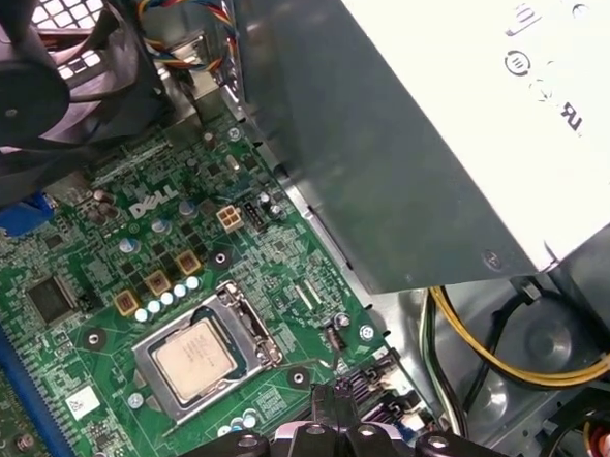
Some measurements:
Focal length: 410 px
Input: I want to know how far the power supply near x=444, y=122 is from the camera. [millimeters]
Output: 90 millimeters
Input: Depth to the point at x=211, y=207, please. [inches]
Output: 8.7 inches
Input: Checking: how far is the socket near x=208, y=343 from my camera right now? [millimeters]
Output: 205 millimeters
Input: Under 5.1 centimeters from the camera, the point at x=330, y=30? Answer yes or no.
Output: no
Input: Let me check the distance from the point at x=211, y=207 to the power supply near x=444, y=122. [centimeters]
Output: 15.4 centimeters
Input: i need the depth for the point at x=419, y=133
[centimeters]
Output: 9.7 centimeters
